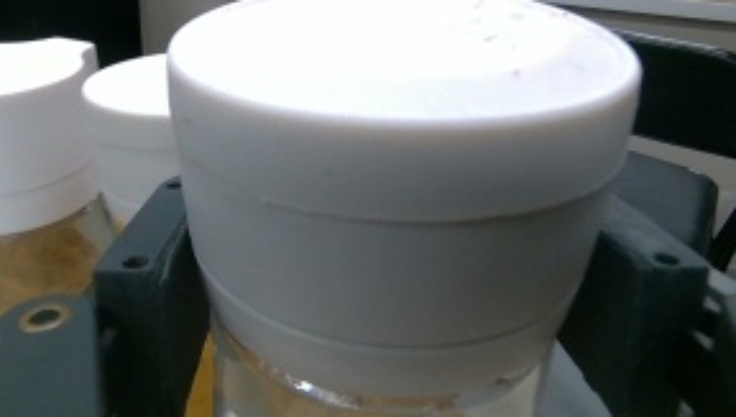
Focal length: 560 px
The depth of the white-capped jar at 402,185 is 53 millimetres.
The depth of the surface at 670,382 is 80 millimetres.
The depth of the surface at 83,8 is 1375 millimetres.
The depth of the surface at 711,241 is 1063 millimetres.
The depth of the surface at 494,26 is 73 millimetres.
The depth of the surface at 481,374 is 71 millimetres.
